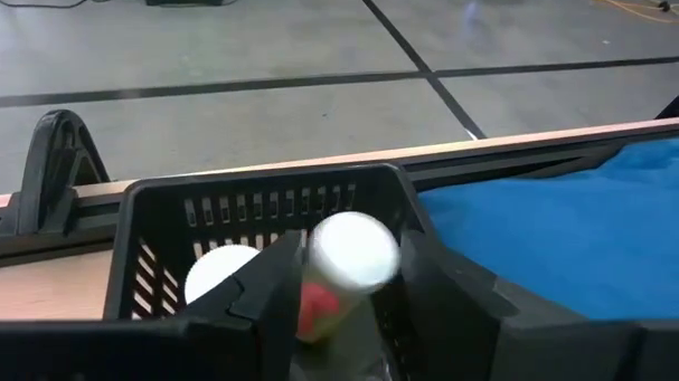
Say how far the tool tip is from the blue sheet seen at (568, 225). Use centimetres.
8.9 cm
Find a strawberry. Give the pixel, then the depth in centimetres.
not in frame
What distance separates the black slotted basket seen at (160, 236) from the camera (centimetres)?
14.2 cm
